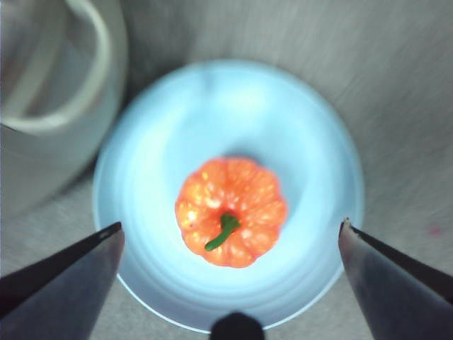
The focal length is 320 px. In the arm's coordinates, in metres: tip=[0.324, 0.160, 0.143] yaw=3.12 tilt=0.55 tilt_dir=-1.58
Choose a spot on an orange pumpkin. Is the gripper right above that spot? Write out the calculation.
Orange pumpkin: pixel (231, 211)
Going straight down, the gripper lands at: (231, 229)
Offset right in the picture ≈ 0.000 m
Offset up in the picture ≈ 0.012 m
Picture right, in the arm's axes = (cos(yaw), sin(yaw)) = (cos(3.12), sin(3.12)) = (-1.000, 0.022)
Picture up, in the arm's axes = (-sin(yaw), cos(yaw)) = (-0.022, -1.000)
Move = offset right * picture right + offset up * picture up = 0.000 * (-1.000, 0.022) + 0.012 * (-0.022, -1.000) = (0.000, -0.012) m
New position = tip + move = (0.324, 0.160) + (0.000, -0.012) = (0.324, 0.148) m
Distance to move = sqrt(0.000^2 + (-0.012)^2) = 0.012 m
Lined up (within 0.02 m)? 0.012 < 0.02, so yes
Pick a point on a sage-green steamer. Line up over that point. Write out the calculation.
Sage-green steamer: pixel (43, 84)
Going straight down, the gripper lands at: (231, 229)
Offset right in the picture ≈ -0.094 m
Offset up in the picture ≈ 0.070 m
Picture right, in the arm's axes = (cos(yaw), sin(yaw)) = (cos(3.12), sin(3.12)) = (-1.000, 0.022)
Picture up, in the arm's axes = (-sin(yaw), cos(yaw)) = (-0.022, -1.000)
Move = offset right * picture right + offset up * picture up = -0.094 * (-1.000, 0.022) + 0.070 * (-0.022, -1.000) = (0.092, -0.072) m
New position = tip + move = (0.324, 0.160) + (0.092, -0.072) = (0.416, 0.088) m
Distance to move = sqrt(0.092^2 + (-0.072)^2) = 0.117 m
Lined up before the move (within 0.02 m)? 0.117 >= 0.02, so no
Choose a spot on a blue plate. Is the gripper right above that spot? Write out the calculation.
Blue plate: pixel (162, 127)
Going straight down, the gripper lands at: (231, 229)
Offset right in the picture ≈ -0.059 m
Offset up in the picture ≈ 0.083 m
Picture right, in the arm's axes = (cos(yaw), sin(yaw)) = (cos(3.12), sin(3.12)) = (-1.000, 0.022)
Picture up, in the arm's axes = (-sin(yaw), cos(yaw)) = (-0.022, -1.000)
Move = offset right * picture right + offset up * picture up = -0.059 * (-1.000, 0.022) + 0.083 * (-0.022, -1.000) = (0.057, -0.084) m
New position = tip + move = (0.324, 0.160) + (0.057, -0.084) = (0.381, 0.076) m
Distance to move = sqrt(0.057^2 + (-0.084)^2) = 0.102 m
Lined up (within 0.02 m)? 0.102 >= 0.02, so no
